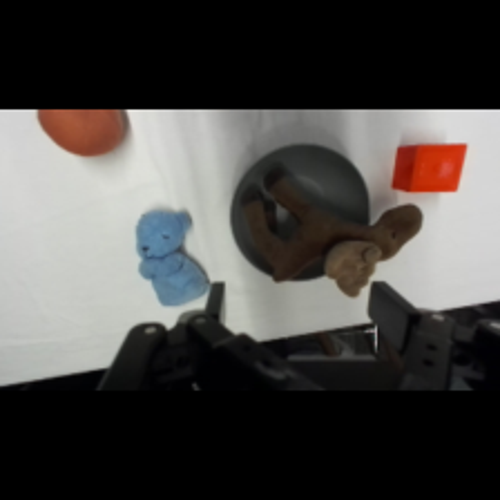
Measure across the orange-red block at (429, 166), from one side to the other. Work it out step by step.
True size ≈ 5.3 cm
Opposite edges: (429, 146), (429, 190)
Size in the image = 190 - 146 = 44 px
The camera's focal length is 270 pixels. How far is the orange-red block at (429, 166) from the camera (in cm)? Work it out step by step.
Distance from the camera = focal length * true size / size in the image = 270 * 5.3 / 44 = 32.5 cm
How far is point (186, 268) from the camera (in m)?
0.404
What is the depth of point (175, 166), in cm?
39.2
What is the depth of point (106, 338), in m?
0.496
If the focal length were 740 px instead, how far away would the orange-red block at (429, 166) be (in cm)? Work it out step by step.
Distance from the camera = focal length * true size / size in the image = 740 * 5.3 / 44 = 89.1 cm
